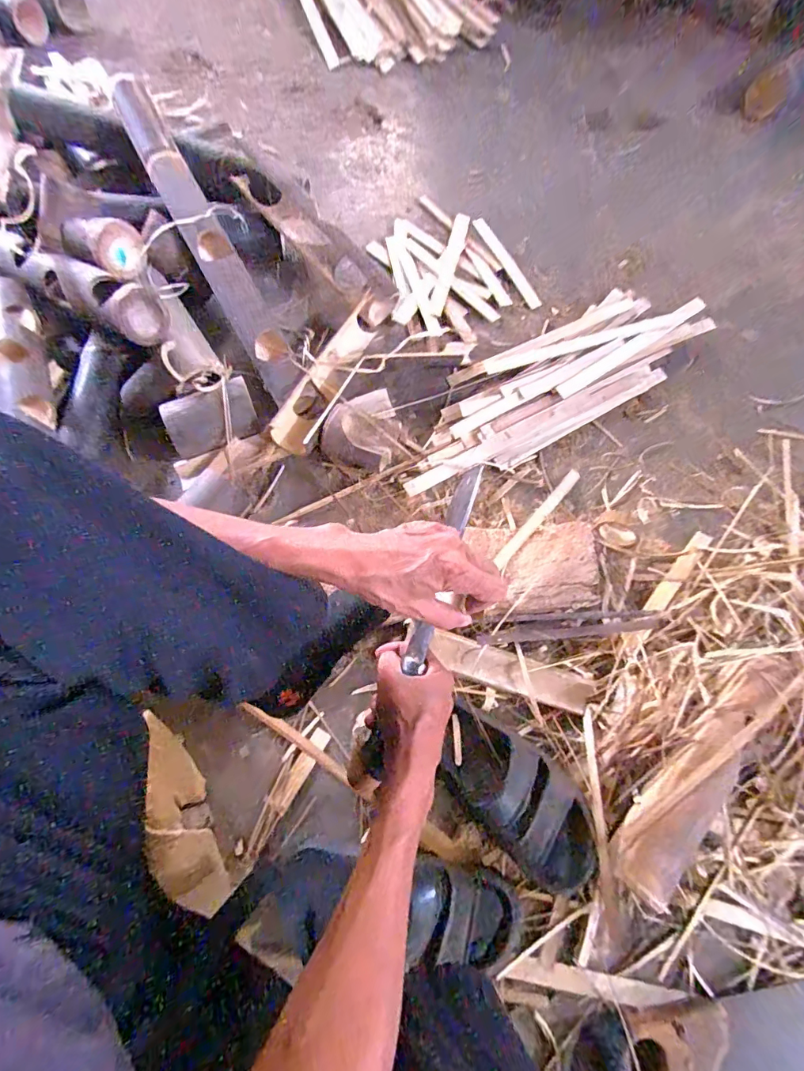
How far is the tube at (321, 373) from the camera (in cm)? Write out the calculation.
Opposite edges: (373, 297), (279, 448)
Real size ≈ 28.3 cm
Size in pixels = √((373 − 279)² + (448 − 297)²) = 178 px
Focal length ≈ 460 px
Distance from the camera = focal length × real size ÷ size in pixels = 460 × 28.3 ÷ 178 = 73.1 cm
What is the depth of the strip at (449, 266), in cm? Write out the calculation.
Opposite edges: (466, 215), (432, 315)
Real size ≈ 19.3 cm
Size in pixels = √((466 − 432)² + (315 − 215)²) = 106 px
Distance from the camera = focal length × real size ÷ size in pixels = 460 × 19.3 ÷ 106 = 83.8 cm
